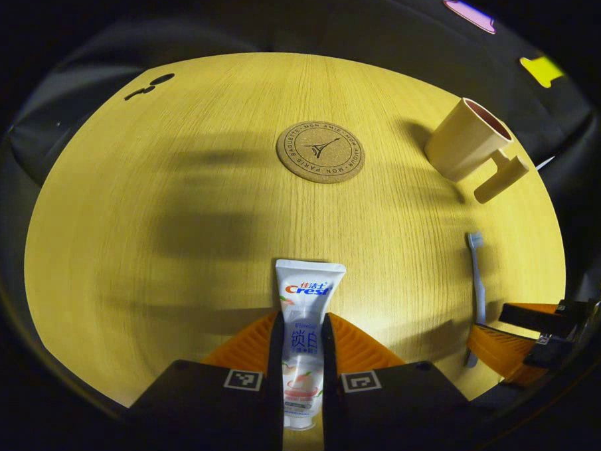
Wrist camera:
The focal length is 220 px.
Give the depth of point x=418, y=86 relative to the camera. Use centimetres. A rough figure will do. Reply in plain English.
Close to 33 cm.
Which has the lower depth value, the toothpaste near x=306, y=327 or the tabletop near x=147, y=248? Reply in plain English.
The toothpaste is nearer the lens.
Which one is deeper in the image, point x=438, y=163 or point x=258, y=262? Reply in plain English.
The farther one is point x=438, y=163.
